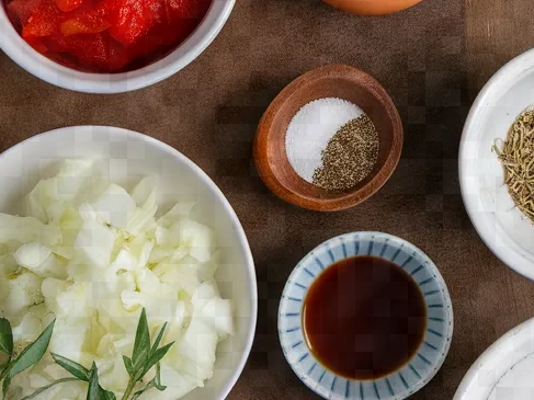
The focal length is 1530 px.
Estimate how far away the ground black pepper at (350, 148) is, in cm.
55.4
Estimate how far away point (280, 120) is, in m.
0.549
